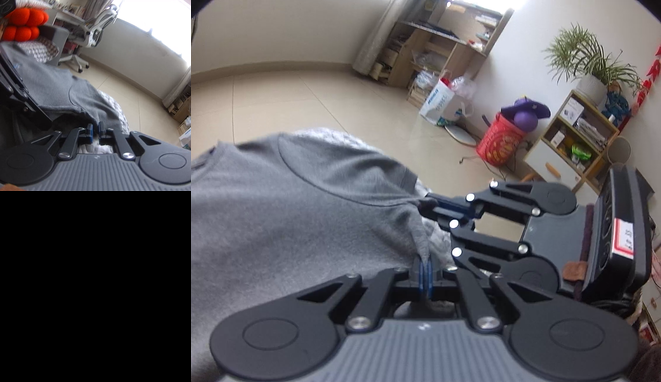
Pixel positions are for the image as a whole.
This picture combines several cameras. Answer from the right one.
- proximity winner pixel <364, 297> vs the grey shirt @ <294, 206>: Pixel <364, 297>.
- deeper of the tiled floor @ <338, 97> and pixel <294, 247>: The tiled floor @ <338, 97>.
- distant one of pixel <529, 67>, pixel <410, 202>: Pixel <529, 67>.
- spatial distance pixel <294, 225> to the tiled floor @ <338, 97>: 151.8 centimetres.
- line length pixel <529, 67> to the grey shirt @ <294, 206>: 179.2 centimetres.
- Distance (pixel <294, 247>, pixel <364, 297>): 11.4 centimetres.
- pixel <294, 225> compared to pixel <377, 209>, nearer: Pixel <294, 225>.
